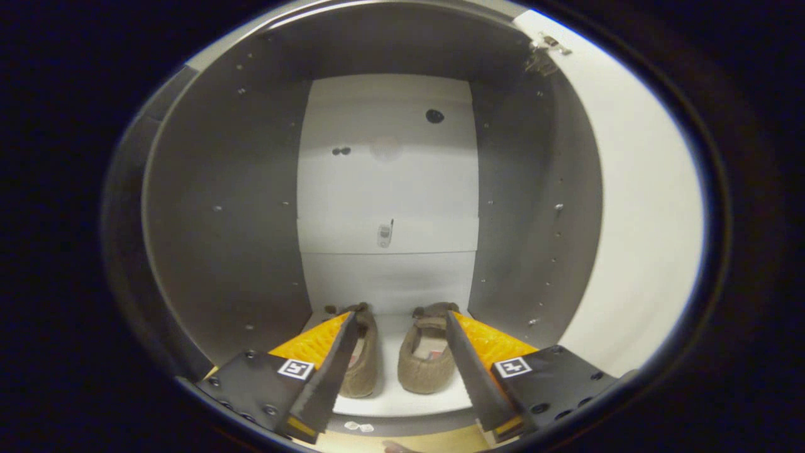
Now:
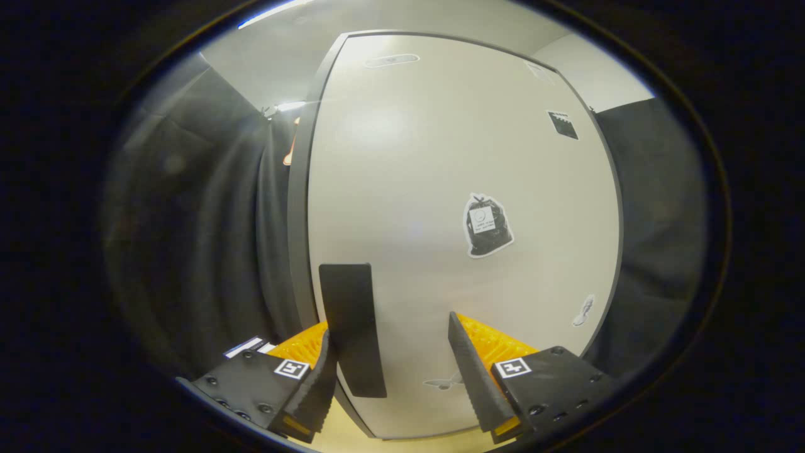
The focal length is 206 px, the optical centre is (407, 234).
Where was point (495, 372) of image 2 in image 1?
on the gripper
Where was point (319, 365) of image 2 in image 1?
on the gripper
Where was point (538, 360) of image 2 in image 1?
on the gripper
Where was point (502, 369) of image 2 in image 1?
on the gripper
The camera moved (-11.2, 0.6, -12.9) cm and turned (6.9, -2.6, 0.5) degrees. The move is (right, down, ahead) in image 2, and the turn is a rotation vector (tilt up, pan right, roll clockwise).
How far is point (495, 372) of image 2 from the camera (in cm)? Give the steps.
Same point in image 1: it moves with the camera, so can't triangulate
Depth: about 6.2 cm
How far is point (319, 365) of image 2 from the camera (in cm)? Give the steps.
Same point in image 1: it moves with the camera, so can't triangulate
Depth: about 7.3 cm
